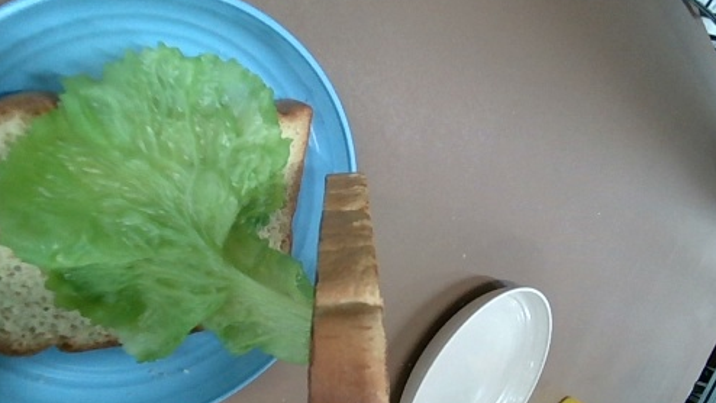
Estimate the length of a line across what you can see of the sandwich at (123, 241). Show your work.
Physical span ≈ 11.8 cm
Opposite edges: (122, 344), (125, 57)
Span in the image = sqrt((125 - 122)^2 + (344 - 57)^2) = 287 px
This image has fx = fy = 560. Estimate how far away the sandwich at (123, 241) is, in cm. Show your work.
Depth = focal length * physical span / span in the image = 560 * 11.8 / 287 = 23.0 cm
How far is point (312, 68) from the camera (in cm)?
26.5
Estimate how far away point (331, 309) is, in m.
0.133
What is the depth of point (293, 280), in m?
0.221
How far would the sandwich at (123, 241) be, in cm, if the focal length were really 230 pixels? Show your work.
Depth = focal length * physical span / span in the image = 230 * 11.8 / 287 = 9.5 cm
